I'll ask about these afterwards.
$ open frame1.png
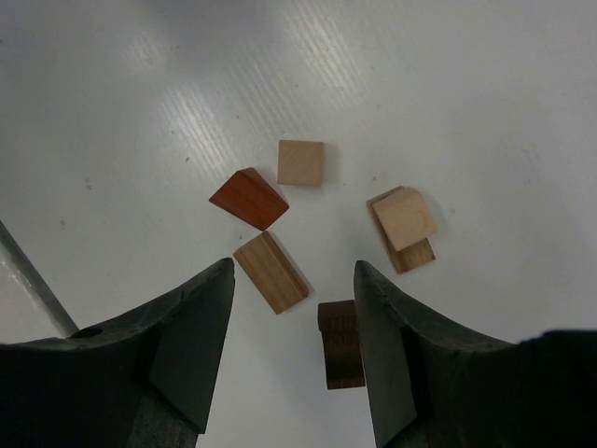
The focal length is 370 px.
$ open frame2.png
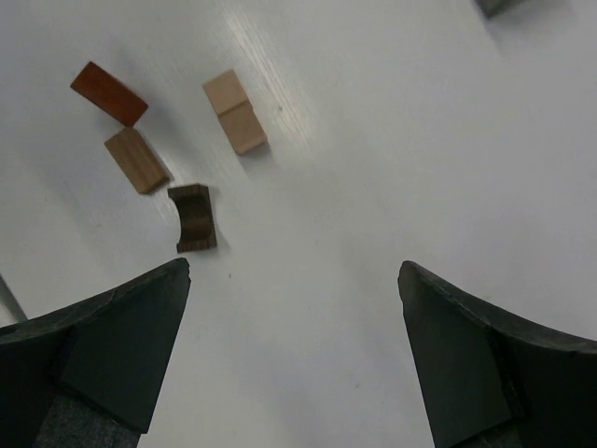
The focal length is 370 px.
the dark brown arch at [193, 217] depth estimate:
336 mm.
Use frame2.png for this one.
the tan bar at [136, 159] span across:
33 mm.
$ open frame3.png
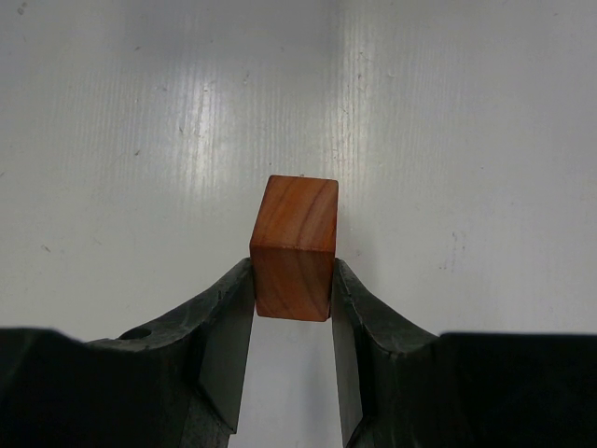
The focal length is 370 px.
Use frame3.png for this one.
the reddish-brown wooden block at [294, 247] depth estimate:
124 mm.
